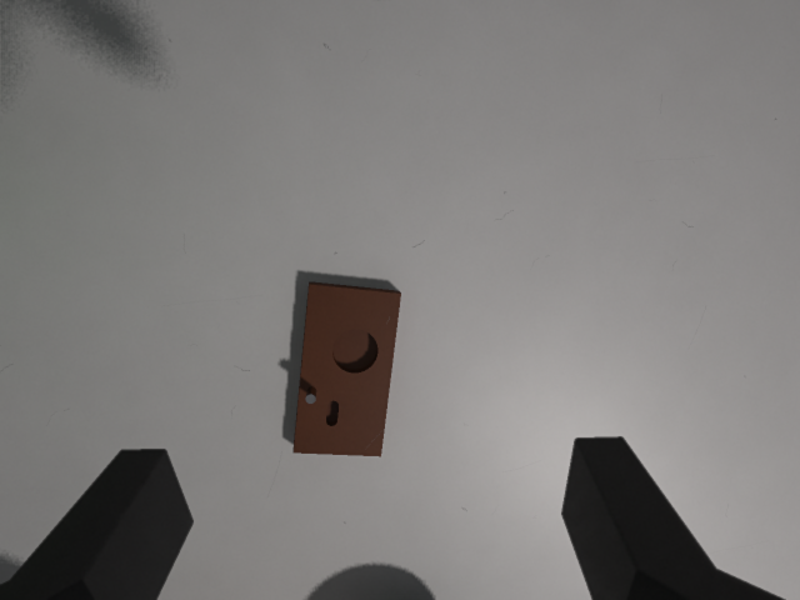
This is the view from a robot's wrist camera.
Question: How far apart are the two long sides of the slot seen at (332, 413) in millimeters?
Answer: 7

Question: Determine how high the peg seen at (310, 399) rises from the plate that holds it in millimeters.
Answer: 13

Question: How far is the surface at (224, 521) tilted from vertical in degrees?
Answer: 90

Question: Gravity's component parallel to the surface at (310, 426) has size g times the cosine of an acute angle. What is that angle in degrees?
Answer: 90

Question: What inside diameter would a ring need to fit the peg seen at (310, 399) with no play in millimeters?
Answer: 6

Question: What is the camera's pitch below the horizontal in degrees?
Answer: 78

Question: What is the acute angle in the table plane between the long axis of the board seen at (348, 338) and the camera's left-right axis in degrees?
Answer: 83

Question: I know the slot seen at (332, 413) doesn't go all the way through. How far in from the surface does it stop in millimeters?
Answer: 6

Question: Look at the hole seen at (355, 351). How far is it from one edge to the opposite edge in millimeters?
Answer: 28

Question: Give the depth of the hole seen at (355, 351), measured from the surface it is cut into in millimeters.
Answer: 7

